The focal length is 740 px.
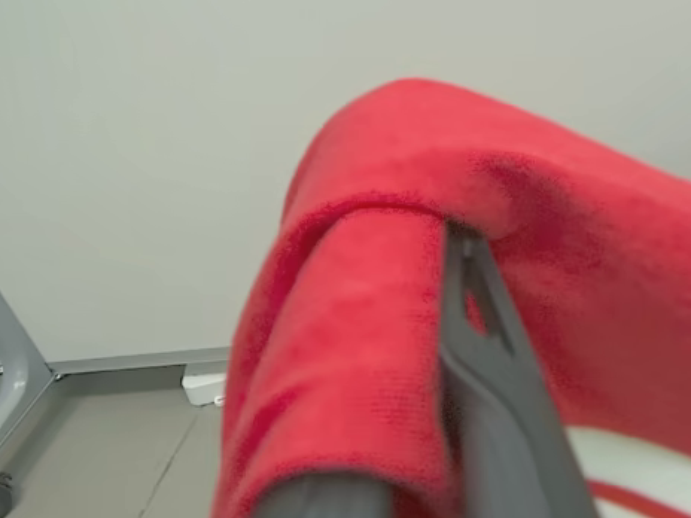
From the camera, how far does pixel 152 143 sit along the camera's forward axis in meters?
0.75

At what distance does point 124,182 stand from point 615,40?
1.674 ft

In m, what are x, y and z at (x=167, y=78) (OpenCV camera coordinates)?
(-0.168, -0.172, 0.704)

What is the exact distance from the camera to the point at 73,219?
0.84 metres

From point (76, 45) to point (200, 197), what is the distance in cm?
18.6

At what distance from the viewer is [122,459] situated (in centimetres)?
92.0

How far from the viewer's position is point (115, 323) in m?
0.93

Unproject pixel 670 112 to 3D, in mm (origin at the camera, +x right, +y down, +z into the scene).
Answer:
(286, -129, 610)

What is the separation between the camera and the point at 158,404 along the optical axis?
0.98 meters

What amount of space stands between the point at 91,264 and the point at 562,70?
568mm

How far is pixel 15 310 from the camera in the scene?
0.95 m

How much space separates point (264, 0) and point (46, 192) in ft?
1.14

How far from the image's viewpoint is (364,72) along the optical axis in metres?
0.65

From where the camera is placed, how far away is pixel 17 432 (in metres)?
0.97

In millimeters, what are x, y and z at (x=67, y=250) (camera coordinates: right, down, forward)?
(-311, -11, 867)

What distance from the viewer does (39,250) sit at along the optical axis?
34.52 inches

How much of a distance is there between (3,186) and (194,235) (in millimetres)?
215
